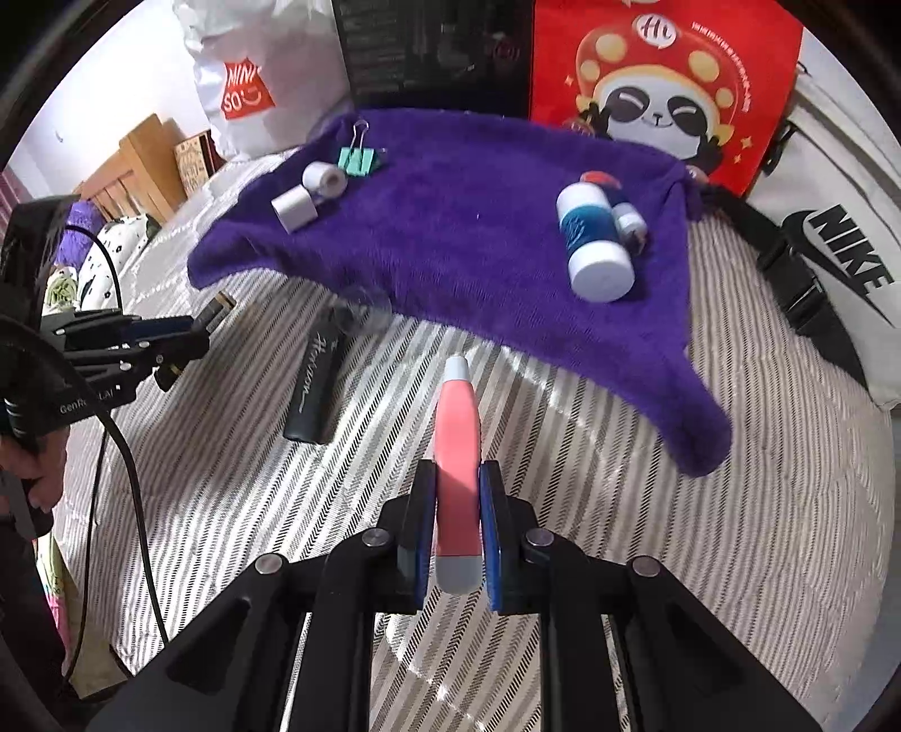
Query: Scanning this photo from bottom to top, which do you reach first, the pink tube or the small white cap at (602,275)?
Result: the pink tube
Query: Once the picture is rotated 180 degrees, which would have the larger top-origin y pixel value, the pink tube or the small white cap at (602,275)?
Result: the small white cap
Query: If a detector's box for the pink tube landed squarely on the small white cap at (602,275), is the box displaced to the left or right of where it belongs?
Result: right
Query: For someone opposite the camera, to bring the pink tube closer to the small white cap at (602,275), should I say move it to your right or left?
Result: left
